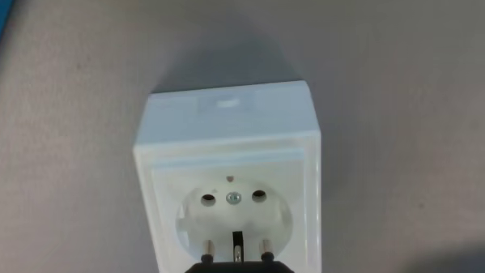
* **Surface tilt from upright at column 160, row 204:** 87°
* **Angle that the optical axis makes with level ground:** 65°
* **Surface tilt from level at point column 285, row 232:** 67°
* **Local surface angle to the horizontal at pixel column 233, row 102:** 88°
